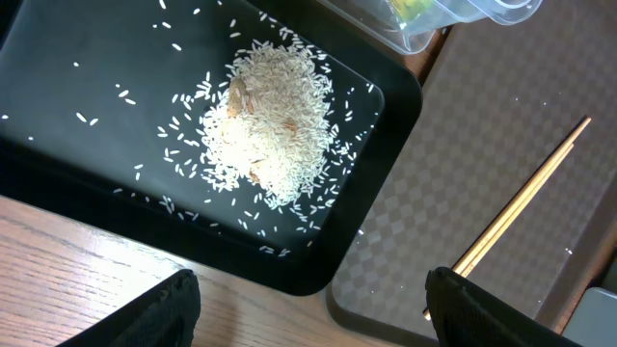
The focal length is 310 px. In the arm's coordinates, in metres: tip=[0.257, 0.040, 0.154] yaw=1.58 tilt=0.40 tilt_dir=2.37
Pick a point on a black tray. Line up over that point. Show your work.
Black tray: at (65, 169)
Where the gripper would land: (251, 181)
Offset right in the image ≈ -0.127 m
Offset up in the image ≈ 0.013 m
Image right, in the arm's axes = (cos(yaw), sin(yaw)) = (cos(1.58), sin(1.58)) = (-0.009, 1.000)
Image up, in the arm's axes = (-sin(yaw), cos(yaw)) = (-1.000, -0.009)
Move = offset right * image right + offset up * image up = -0.127 * (-0.009, 1.000) + 0.013 * (-1.000, -0.009) = (-0.012, -0.127) m
Goal = tip + move = (0.257, 0.040) + (-0.012, -0.127) = (0.245, -0.087) m
Distance to move = sqrt((-0.012)^2 + (-0.127)^2) = 0.128 m
Already lined up (within 0.02 m)? 0.128 >= 0.02, so no
